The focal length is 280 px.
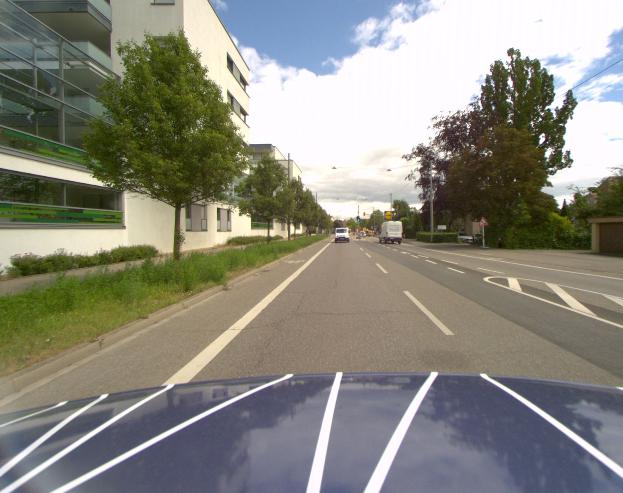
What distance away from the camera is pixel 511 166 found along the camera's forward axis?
833 inches

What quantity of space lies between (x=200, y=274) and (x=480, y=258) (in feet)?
59.1

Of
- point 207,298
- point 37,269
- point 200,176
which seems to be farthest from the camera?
point 37,269

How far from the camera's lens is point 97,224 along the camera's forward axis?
16162mm

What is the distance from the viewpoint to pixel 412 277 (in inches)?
404

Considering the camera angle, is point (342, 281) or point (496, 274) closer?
point (342, 281)

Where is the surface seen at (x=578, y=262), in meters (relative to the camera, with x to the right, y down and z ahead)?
(16.03, 0.98, 15.30)

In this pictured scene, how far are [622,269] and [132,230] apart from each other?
26040 mm

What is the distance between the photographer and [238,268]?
36.8ft

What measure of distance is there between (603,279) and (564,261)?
6.69m

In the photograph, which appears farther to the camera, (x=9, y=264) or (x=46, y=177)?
(x=46, y=177)

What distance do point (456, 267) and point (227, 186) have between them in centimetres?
1109

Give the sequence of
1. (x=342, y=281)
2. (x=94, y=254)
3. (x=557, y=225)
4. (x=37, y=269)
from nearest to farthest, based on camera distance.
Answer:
(x=342, y=281) < (x=37, y=269) < (x=94, y=254) < (x=557, y=225)

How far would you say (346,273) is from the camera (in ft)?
38.4

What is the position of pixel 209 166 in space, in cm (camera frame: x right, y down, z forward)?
(-274, -220, 795)

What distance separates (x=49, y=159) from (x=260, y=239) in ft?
80.2

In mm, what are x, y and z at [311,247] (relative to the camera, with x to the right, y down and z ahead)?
(230, 51, 29121)

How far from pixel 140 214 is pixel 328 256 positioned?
459 inches

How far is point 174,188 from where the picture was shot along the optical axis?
305 inches

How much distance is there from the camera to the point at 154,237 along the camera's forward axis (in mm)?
19402

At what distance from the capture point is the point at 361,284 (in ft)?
29.9

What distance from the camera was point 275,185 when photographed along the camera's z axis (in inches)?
758
